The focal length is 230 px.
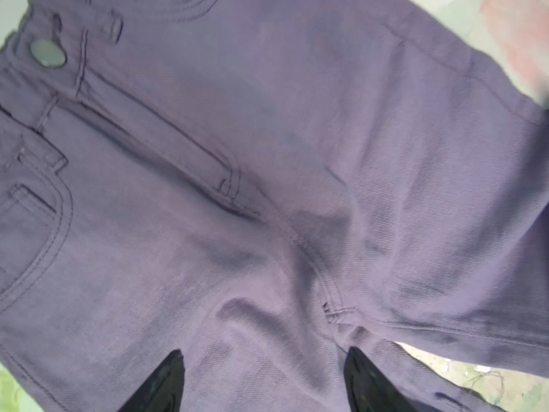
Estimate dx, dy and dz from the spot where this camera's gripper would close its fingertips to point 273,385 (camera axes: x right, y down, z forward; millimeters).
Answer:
(2, 84, 91)

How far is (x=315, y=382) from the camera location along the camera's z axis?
184 millimetres

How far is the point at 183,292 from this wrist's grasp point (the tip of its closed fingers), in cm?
10.6

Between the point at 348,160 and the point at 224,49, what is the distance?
0.431ft

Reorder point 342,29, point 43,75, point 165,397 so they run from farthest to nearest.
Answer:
point 342,29 → point 43,75 → point 165,397

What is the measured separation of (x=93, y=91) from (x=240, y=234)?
0.485 feet

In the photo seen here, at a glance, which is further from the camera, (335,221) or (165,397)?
(335,221)

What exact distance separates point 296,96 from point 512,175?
0.723 ft

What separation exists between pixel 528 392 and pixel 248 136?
35.5 cm

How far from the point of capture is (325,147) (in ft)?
0.650

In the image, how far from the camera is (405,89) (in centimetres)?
21.2

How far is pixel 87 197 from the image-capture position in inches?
6.52

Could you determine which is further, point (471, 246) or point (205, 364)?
point (471, 246)

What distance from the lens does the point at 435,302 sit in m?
0.212

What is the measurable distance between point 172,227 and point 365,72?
0.202 meters

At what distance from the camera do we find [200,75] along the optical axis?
18.3 cm

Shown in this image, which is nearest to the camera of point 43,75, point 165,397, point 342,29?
point 165,397

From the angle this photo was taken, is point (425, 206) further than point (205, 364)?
Yes

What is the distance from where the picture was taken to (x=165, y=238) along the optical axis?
174 mm

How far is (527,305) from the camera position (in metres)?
0.225

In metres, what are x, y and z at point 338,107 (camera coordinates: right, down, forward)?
(0.054, -0.078, 0.201)

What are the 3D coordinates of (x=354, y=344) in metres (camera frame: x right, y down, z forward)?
(0.070, 0.114, 0.200)

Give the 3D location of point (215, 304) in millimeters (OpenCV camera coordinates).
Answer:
(-47, 73, 179)

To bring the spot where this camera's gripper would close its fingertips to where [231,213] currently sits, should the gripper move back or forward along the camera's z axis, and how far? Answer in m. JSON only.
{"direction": "forward", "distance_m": 0.090}

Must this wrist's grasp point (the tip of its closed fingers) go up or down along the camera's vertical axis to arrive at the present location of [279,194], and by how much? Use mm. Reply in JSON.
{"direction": "up", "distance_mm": 62}

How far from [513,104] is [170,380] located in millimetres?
339

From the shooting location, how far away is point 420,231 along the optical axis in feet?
0.693
